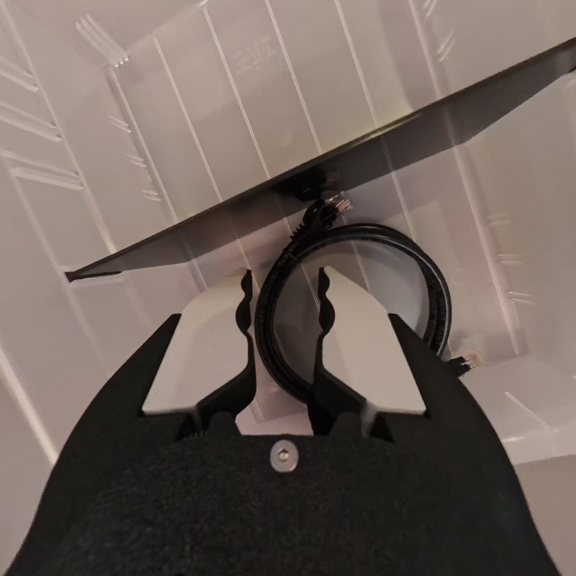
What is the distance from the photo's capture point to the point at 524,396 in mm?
126

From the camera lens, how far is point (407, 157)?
0.385 feet

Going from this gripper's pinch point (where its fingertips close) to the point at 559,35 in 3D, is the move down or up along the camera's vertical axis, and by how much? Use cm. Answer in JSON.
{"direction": "up", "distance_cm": 11.8}

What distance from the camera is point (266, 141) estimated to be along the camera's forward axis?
0.150 metres

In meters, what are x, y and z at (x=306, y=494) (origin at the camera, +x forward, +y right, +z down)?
(0.044, 0.003, 0.037)

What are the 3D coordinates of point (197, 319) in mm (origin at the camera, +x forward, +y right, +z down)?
(89, -33, 12)

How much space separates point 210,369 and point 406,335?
65 mm

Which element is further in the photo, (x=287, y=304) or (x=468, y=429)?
(x=287, y=304)

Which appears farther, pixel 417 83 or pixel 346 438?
pixel 417 83

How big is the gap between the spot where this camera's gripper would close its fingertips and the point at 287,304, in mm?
29

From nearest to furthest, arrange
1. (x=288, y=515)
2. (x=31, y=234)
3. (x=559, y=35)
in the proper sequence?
(x=288, y=515)
(x=31, y=234)
(x=559, y=35)

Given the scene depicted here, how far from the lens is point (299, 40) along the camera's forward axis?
0.139 m

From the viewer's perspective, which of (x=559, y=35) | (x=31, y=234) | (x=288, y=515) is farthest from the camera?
(x=559, y=35)

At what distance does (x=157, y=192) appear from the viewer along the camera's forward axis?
0.164 metres

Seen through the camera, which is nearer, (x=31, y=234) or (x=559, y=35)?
(x=31, y=234)

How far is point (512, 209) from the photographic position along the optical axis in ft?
0.417

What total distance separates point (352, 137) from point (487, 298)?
0.126 metres

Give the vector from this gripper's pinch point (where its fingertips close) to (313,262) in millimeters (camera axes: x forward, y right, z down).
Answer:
(13, 17, -6)

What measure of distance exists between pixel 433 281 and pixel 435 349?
4.1 cm

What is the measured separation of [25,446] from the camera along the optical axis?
22.8 cm

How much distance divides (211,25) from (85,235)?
0.145m

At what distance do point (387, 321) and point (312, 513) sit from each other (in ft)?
0.207

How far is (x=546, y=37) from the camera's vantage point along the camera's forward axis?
0.123 m

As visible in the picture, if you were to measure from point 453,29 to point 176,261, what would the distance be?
19.8cm

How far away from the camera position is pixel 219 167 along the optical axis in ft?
0.513

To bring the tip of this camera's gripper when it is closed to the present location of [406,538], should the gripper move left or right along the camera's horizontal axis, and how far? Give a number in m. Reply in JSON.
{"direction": "right", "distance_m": 0.020}

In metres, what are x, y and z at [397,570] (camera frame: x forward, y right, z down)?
(0.036, 0.016, 0.043)
